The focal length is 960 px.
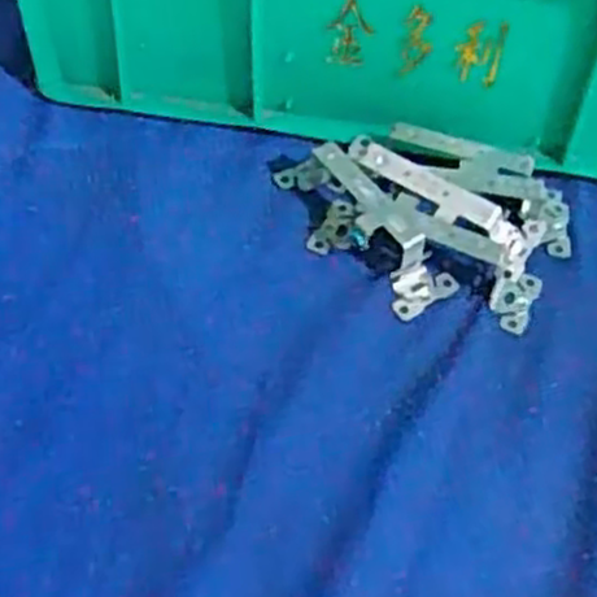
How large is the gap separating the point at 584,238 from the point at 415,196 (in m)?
0.092

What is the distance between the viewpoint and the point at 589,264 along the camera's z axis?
0.447 meters

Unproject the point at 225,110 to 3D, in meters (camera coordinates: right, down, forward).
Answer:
(-0.037, -0.096, 0.483)

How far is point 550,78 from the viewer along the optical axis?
438mm

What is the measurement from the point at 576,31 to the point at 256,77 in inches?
6.16

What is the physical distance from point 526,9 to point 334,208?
0.128m

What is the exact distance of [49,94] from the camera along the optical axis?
0.494m

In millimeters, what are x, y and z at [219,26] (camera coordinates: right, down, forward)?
(-37, -129, 447)

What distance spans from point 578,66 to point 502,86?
37 millimetres

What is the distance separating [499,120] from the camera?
466 mm

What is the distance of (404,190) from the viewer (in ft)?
1.415

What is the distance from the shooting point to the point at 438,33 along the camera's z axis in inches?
16.77

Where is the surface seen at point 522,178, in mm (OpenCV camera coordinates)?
(106, -57, 442)

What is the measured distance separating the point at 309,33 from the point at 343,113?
0.163ft

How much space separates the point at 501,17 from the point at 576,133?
8.0cm

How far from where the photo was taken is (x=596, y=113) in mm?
449

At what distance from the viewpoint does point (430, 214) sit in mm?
426

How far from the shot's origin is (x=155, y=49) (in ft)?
1.536
